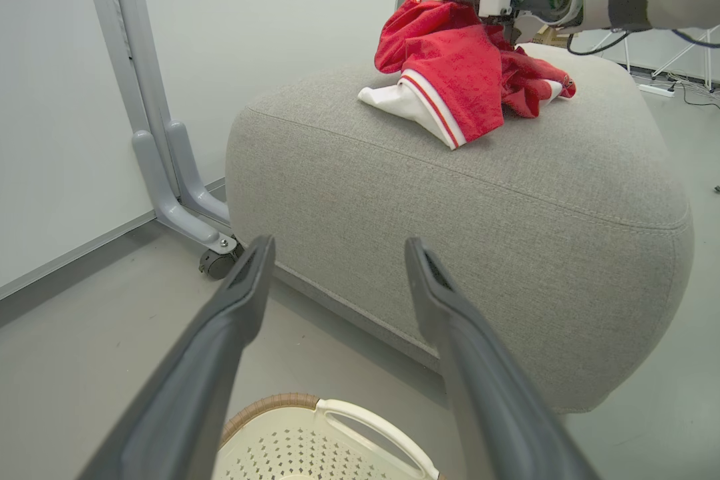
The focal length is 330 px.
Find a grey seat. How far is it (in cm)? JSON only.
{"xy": [471, 231], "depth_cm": 30.7}
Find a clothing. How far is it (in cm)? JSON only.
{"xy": [450, 87], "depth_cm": 30.7}
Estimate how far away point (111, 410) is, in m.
0.424
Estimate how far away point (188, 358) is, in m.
0.065
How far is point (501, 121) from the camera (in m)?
0.298
